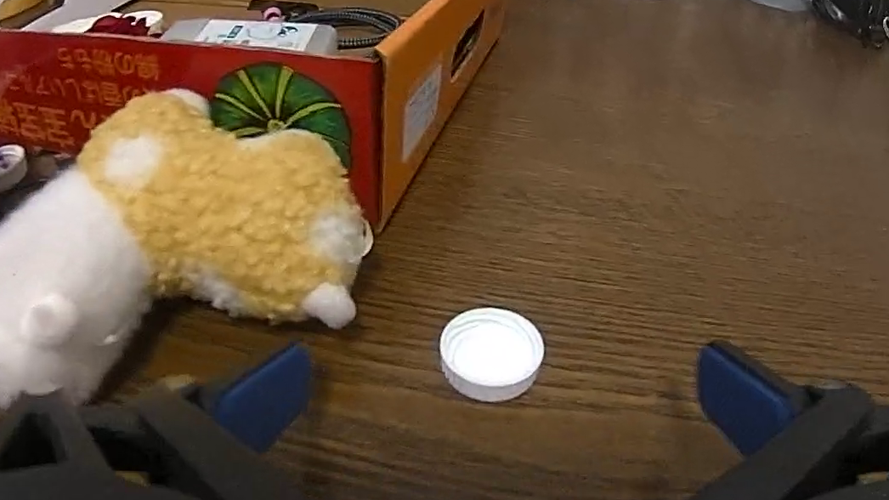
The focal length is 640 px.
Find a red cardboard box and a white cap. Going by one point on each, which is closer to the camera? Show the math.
Red cardboard box: at (380, 106), depth: about 20.0 cm
White cap: at (489, 348), depth: about 18.0 cm
Depths: 18.0 < 20.0
Answer: white cap
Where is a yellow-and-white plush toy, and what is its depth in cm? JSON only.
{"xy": [167, 206], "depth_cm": 15.8}
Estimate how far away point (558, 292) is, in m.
0.217
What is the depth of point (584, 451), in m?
0.163
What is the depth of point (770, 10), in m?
0.559
